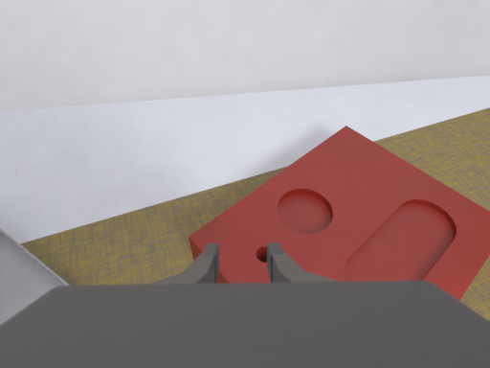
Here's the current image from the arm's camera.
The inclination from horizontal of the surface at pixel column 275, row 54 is 90 deg.
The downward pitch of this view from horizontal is 50 deg.
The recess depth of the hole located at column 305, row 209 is 7 mm.
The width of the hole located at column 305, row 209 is 46 mm.
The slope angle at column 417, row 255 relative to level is 0 deg.
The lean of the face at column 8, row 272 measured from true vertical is 90 deg.
